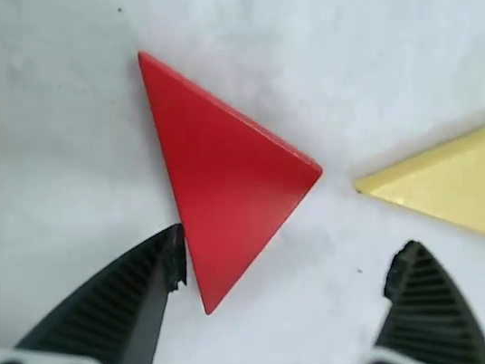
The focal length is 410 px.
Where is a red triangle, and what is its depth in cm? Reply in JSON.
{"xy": [223, 179], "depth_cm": 13.3}
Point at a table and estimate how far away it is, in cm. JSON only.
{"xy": [42, 188], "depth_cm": 14.4}
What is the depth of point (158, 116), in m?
0.13
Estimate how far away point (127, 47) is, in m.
0.12
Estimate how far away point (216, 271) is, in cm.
14.4
